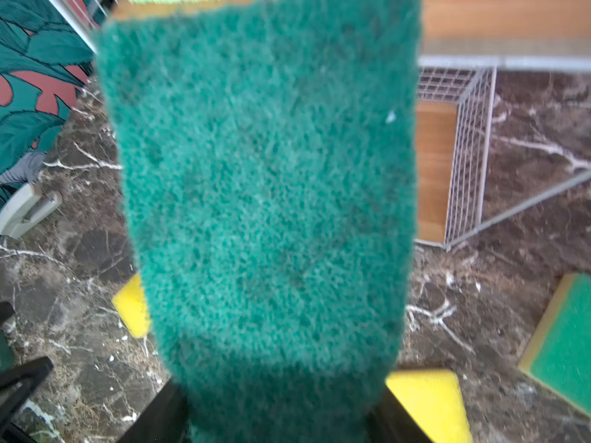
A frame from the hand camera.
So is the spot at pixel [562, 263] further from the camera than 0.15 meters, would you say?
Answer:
Yes
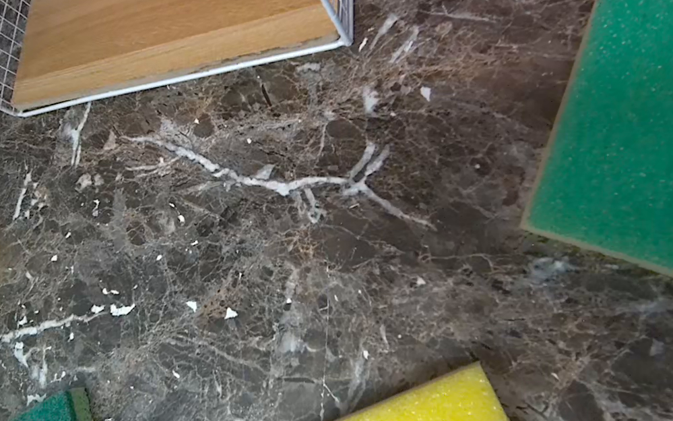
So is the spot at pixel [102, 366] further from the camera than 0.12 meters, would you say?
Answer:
Yes
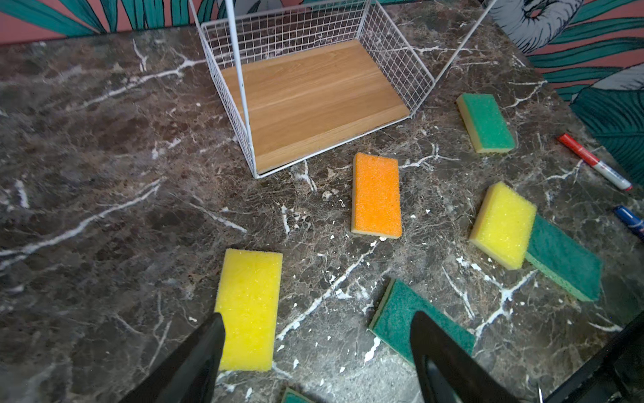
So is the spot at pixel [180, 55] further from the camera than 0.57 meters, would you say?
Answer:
No
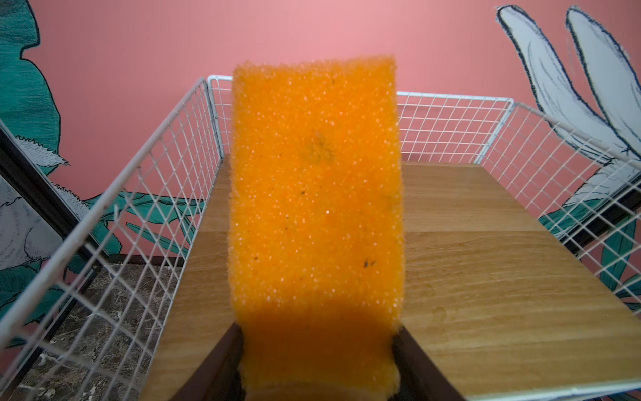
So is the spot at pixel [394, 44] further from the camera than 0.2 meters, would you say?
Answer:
Yes
